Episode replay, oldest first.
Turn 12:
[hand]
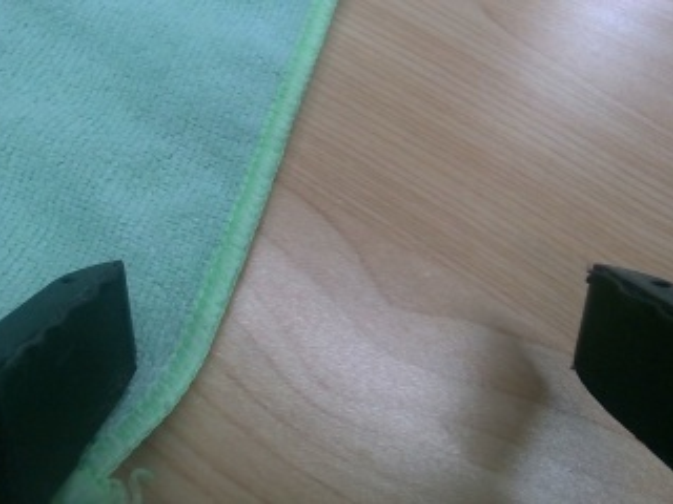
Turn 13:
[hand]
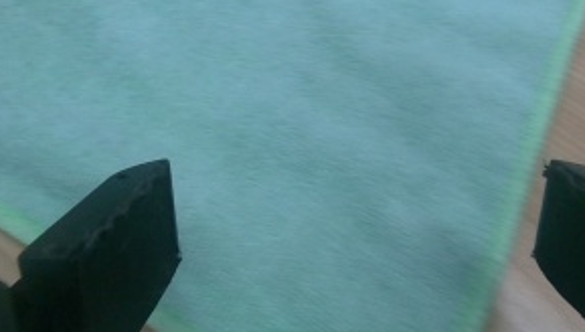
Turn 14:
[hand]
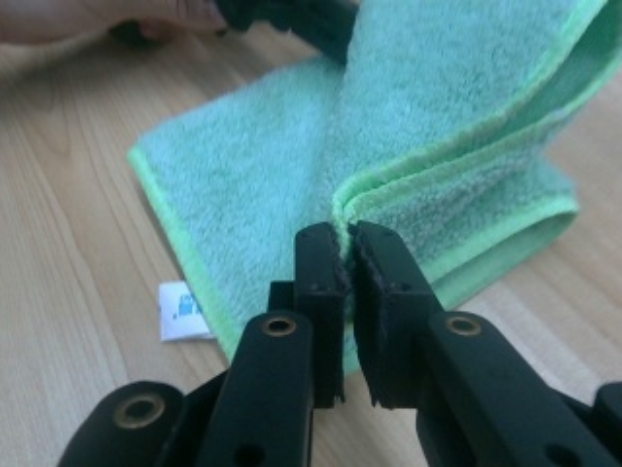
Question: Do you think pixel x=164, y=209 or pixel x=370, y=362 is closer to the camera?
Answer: pixel x=370, y=362

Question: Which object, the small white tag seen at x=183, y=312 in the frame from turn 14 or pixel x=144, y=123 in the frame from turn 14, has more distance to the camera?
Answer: pixel x=144, y=123 in the frame from turn 14

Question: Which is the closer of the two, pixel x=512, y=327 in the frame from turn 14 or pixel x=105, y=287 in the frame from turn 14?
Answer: pixel x=512, y=327 in the frame from turn 14

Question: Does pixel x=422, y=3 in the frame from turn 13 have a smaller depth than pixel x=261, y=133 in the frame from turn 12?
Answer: no

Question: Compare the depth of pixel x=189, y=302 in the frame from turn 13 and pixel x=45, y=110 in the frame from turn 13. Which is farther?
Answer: pixel x=45, y=110 in the frame from turn 13

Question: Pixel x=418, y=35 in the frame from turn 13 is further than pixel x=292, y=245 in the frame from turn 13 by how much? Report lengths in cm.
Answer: approximately 3.3 centimetres

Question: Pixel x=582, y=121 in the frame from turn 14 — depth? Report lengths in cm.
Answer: approximately 16.5 centimetres

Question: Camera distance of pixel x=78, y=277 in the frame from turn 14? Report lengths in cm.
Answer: approximately 16.6 centimetres

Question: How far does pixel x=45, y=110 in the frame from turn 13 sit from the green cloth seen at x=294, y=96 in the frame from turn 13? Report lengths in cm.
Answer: approximately 9.6 centimetres

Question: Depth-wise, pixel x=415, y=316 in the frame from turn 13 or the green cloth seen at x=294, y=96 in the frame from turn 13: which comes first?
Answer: pixel x=415, y=316 in the frame from turn 13

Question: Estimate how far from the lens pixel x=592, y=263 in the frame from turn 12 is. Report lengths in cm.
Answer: approximately 12.2 centimetres

